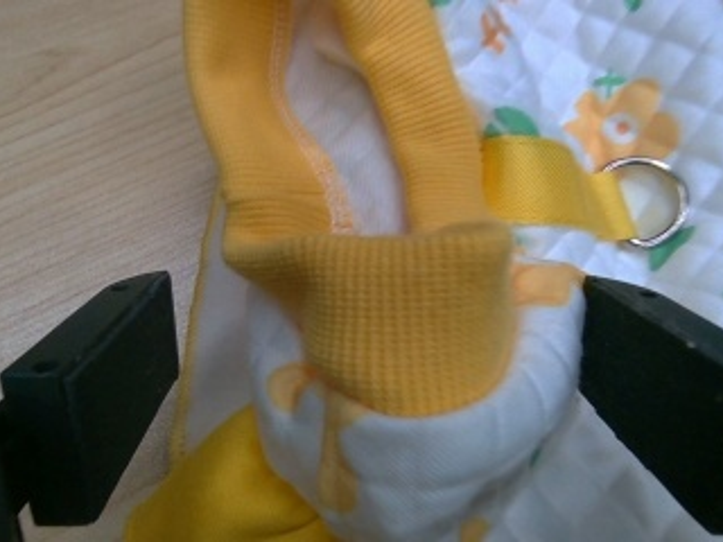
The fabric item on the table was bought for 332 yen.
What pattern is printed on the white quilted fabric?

It has a print of orange flowers and green leaves.

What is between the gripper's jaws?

White patterned fabric with ribbed yellow-orange trim

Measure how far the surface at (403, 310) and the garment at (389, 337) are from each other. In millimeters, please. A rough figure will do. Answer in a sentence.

They're about 4mm apart.

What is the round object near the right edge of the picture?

It is a silver metal ring.

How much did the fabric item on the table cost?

It cost 332 yen.

